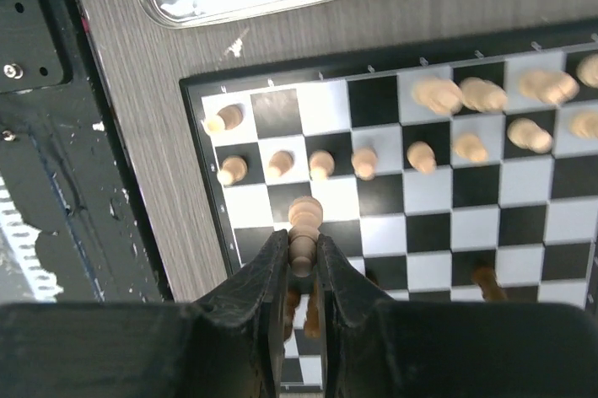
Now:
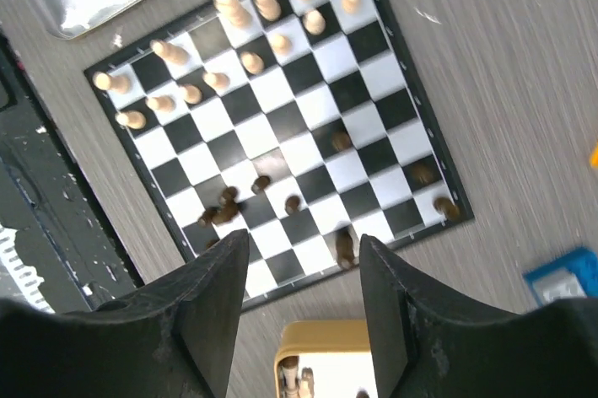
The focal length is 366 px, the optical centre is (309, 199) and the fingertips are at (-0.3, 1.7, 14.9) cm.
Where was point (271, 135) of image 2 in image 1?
[402, 241]
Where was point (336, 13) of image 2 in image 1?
[556, 127]
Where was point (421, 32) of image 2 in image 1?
out of view
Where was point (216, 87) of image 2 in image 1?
[357, 164]
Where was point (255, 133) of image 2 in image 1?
[382, 234]
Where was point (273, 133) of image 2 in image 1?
[405, 240]
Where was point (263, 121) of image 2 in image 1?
[400, 222]
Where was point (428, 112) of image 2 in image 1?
out of view
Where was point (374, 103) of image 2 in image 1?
[545, 247]
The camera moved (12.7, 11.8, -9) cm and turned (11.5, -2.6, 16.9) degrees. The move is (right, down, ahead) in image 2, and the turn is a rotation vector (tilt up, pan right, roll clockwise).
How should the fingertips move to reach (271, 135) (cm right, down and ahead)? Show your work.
Same point in image 1: (402, 241)
Lens distortion: small
Corrected for the turn = (402, 241) rotated by (-11.5, 2.6, -16.9) degrees = (443, 285)
Disparity in x = 443 - 271 = 172 px
Pixels from centre = 443 - 309 = 134 px
Depth = (focal length · move right - pixels from centre · move ahead) / disparity = (366 · 12.7 - 134 · (-9)) / 172 = (4648.2 - (-1206)) / 172 = 5854.2 / 172 = 34.0 cm
Right of the camera = (x - centre x) · depth / focal length = (271 - 309) · 34.0 / 366 = -3.5 cm
Down from the camera = (y - centre y) · depth / focal length = (135 - 199) · 34.0 / 366 = -5.9 cm
Offset = (right, down, depth) - fingertips = (-3.5, -5.9, 34.0) - (-0.3, 1.7, 14.9) = (-3.2, -7.6, 19.1) cm
Between the fingers? no
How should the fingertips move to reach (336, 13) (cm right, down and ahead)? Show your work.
Same point in image 1: (556, 127)
Lens distortion: small
Corrected for the turn = (556, 127) rotated by (-11.5, 2.6, -16.9) degrees = (550, 129)
Disparity in x = 550 - 336 = 214 px
Pixels from centre = 550 - 309 = 241 px
Depth = (focal length · move right - pixels from centre · move ahead) / disparity = (366 · 12.7 - 241 · (-9)) / 214 = (4648.2 - (-2169)) / 214 = 6817.2 / 214 = 31.9 cm
Right of the camera ≈ 2.4 cm
Down from the camera ≈ -16.4 cm
Offset = (right, down, depth) - fingertips = (2.4, -16.4, 31.9) - (-0.3, 1.7, 14.9) = (2.7, -18.1, 17.0) cm
Between the fingers? no
